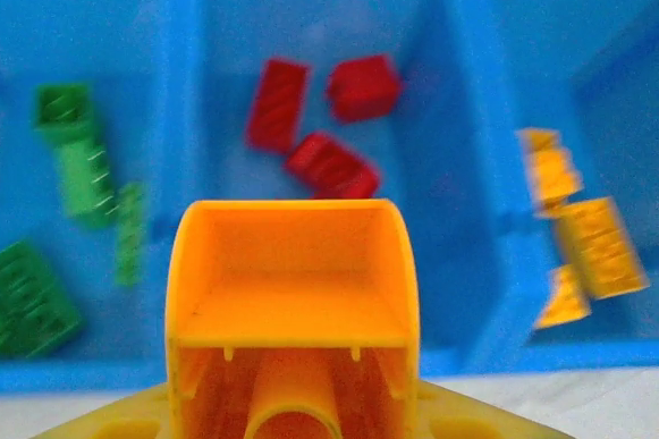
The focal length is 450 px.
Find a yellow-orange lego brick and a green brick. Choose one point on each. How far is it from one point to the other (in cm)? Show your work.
Yellow-orange lego brick: at (589, 227), depth ≈ 29.4 cm
Green brick: at (65, 119), depth ≈ 27.8 cm
Difference in the image plane ≈ 34.7 cm
Depth difference = 29.4 - 27.8 = 1.6 cm
Total distance = sqrt(difference in the image plane^2 + depth difference^2) = sqrt(34.7^2 + 1.6^2) = 34.7 cm
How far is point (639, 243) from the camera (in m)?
0.297
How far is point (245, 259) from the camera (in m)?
0.092
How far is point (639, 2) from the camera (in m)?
0.282
